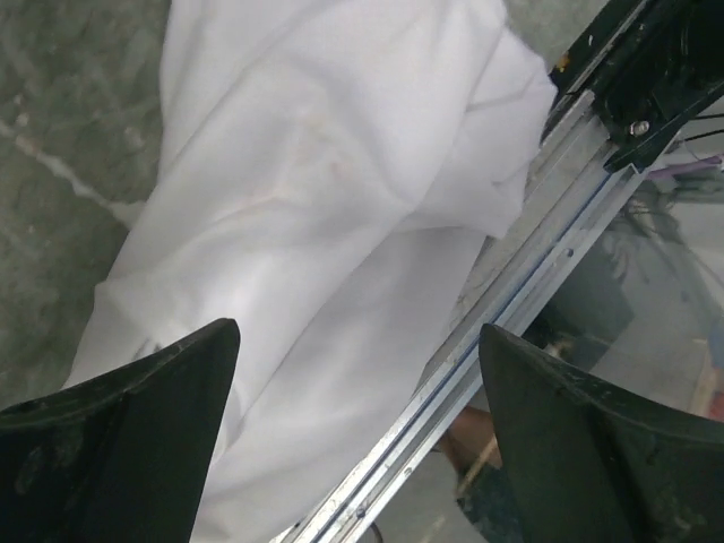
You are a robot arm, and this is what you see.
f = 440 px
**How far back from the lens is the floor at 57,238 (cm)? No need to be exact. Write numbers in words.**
Twenty-two centimetres.

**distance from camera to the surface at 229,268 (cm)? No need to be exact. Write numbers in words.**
Twenty-two centimetres.

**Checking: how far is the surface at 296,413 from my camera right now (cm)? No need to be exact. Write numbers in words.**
Twenty-six centimetres.

